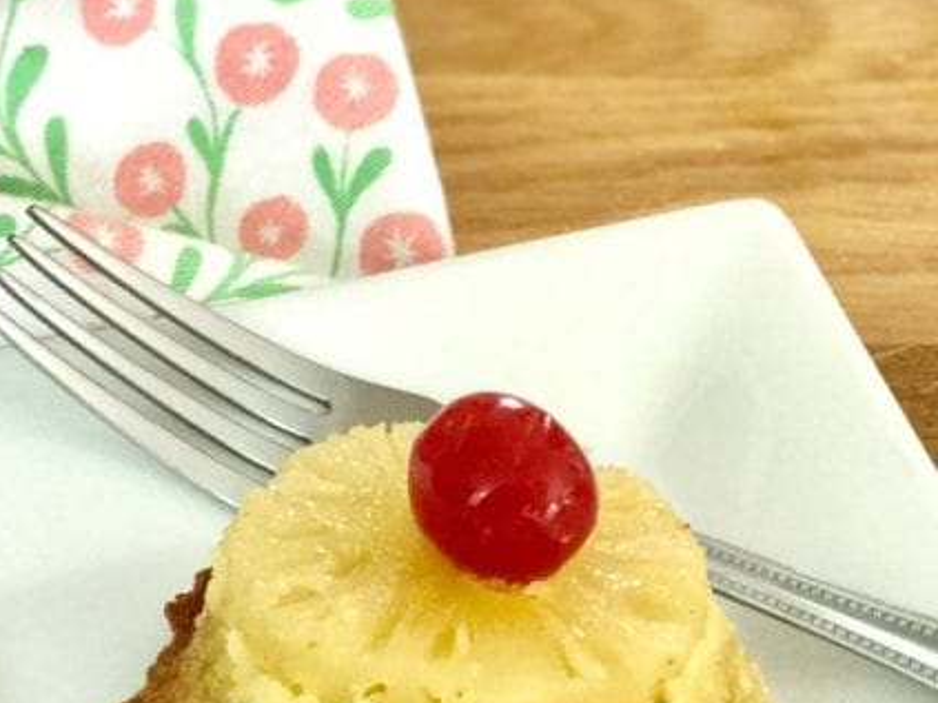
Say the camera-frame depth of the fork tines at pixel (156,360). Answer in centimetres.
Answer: 63.0 centimetres.
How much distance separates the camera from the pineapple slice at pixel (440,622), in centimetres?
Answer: 56.6 centimetres.
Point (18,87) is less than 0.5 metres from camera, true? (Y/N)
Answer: N.
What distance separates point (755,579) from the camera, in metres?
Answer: 0.606 metres.
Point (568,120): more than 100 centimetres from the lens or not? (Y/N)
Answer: N.
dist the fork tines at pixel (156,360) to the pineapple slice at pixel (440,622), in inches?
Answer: 3.0 inches.
